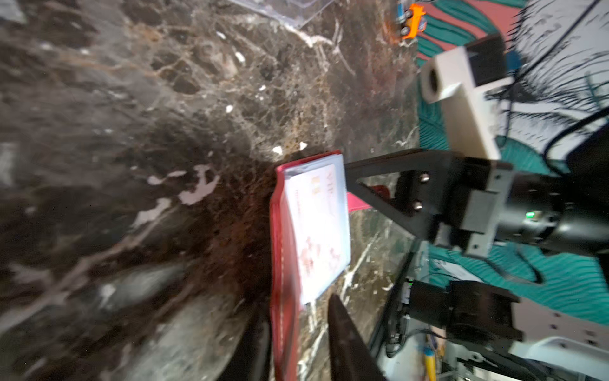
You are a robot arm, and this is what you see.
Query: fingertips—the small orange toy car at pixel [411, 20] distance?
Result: ~17.7 in.
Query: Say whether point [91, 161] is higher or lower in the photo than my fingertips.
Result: Higher.
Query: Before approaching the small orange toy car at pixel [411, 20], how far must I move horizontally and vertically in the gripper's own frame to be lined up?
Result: Right: 7.4 in; up: 6.2 in.
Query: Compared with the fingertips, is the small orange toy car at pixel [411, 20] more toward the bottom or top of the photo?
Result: Top.
